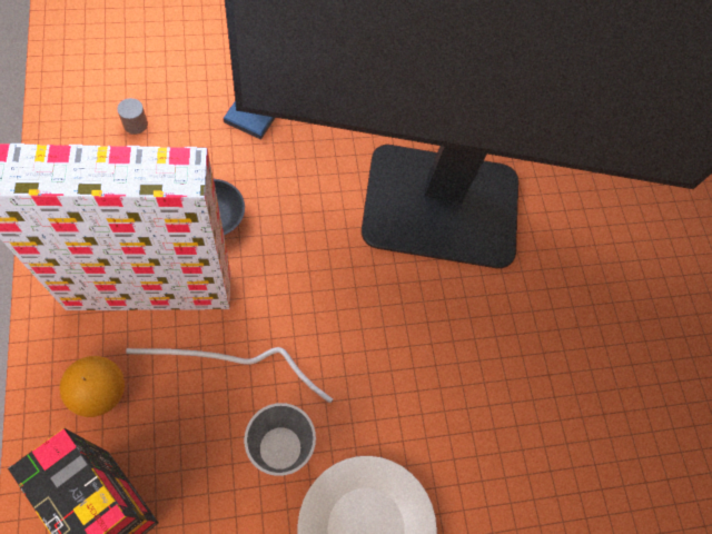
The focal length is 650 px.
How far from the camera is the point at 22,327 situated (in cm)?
80.9

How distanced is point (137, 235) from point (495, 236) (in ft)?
1.633

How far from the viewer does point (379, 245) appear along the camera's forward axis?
89.3 centimetres

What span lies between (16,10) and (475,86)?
1.970 m

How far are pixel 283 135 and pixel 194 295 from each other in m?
0.297

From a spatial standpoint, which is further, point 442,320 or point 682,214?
point 682,214

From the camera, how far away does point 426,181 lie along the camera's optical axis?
0.932 meters

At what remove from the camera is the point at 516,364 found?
857 mm

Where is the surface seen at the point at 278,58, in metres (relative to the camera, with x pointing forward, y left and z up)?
(0.693, 0.082, 0.222)

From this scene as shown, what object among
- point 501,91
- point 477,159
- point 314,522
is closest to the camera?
point 501,91

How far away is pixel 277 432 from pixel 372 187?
363mm

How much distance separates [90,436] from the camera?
76.7 centimetres

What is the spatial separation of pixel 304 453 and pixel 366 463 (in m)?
0.078

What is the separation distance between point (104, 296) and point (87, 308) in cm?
5.3

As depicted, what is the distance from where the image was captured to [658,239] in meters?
0.955

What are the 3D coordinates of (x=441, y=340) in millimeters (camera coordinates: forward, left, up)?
(859, -112, -98)

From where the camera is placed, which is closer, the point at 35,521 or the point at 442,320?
the point at 35,521

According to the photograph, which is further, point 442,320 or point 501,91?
point 442,320

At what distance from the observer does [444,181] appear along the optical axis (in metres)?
0.889

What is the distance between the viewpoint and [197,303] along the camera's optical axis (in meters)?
0.818

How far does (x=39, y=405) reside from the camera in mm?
775

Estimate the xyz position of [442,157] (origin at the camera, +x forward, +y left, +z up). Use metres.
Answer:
(0.837, -0.111, 0.141)

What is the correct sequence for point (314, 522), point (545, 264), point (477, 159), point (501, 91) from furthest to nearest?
point (545, 264), point (477, 159), point (314, 522), point (501, 91)
